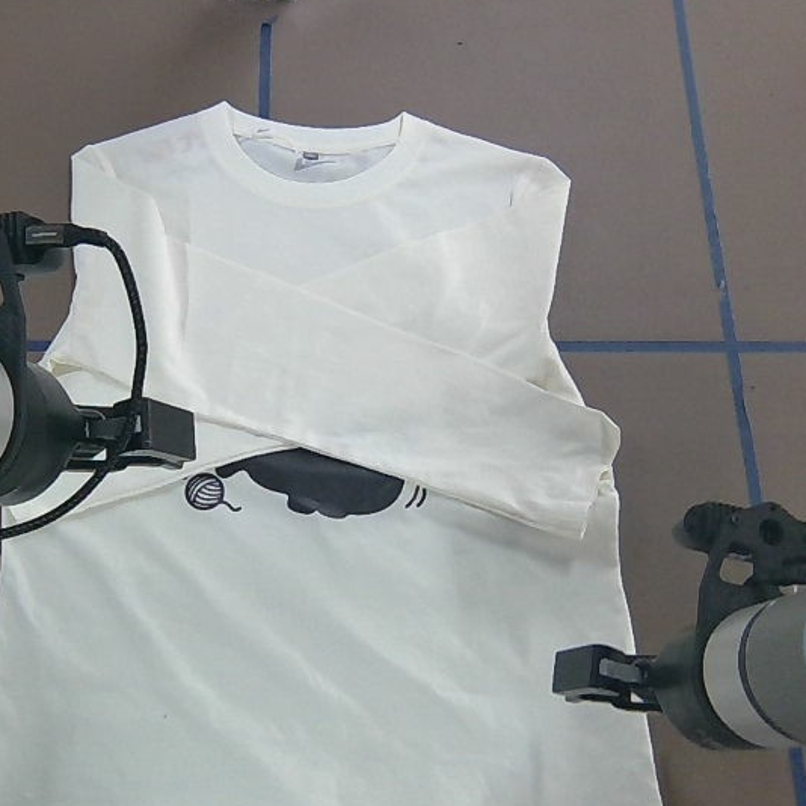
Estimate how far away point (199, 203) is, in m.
0.943
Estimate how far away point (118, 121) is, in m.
0.981
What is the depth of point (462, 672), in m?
0.800
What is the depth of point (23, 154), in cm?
97.3
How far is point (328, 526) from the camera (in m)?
0.839
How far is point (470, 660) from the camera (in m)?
0.804
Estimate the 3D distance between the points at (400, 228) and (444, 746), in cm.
44.7
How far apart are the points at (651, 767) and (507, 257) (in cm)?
44.0
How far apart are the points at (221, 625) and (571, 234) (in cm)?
46.4
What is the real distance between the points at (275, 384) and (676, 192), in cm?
41.6
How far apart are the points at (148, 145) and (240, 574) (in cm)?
41.5
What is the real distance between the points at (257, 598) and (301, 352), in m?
0.214
